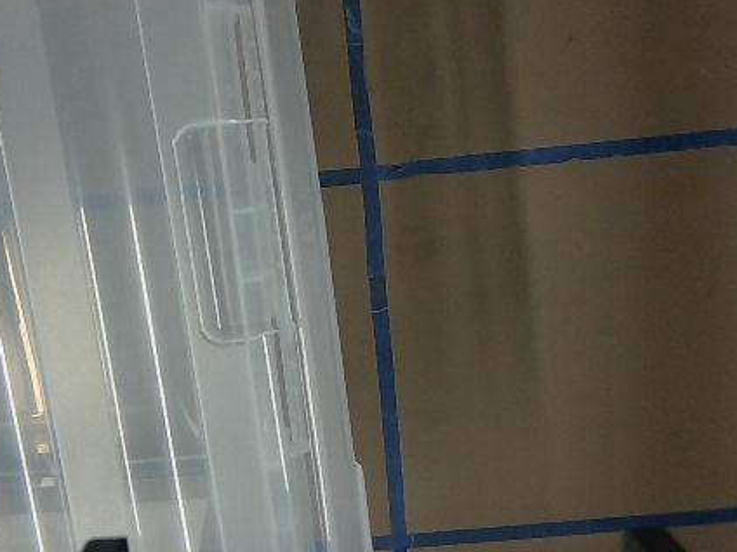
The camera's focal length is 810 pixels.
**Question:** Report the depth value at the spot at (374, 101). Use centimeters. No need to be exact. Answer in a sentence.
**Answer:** Measured from the camera, the spot at (374, 101) is 47 centimeters away.

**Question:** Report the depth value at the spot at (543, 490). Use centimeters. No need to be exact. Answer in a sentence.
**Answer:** Measured from the camera, the spot at (543, 490) is 52 centimeters away.

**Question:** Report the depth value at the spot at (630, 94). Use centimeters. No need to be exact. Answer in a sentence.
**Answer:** Measured from the camera, the spot at (630, 94) is 48 centimeters away.

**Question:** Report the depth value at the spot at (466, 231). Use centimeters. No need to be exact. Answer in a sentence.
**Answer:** Measured from the camera, the spot at (466, 231) is 49 centimeters away.

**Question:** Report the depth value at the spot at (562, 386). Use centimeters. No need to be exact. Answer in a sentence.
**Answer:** Measured from the camera, the spot at (562, 386) is 51 centimeters away.

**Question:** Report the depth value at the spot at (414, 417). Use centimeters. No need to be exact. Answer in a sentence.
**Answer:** Measured from the camera, the spot at (414, 417) is 51 centimeters away.

